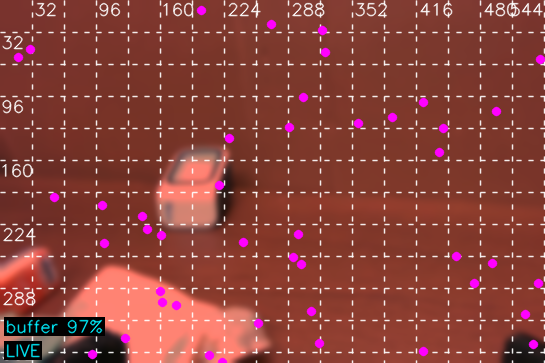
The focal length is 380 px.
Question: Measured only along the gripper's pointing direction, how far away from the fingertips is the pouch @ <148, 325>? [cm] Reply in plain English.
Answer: 18.4cm.

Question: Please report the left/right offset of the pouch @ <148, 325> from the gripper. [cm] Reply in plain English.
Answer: Close to 15.0cm left.

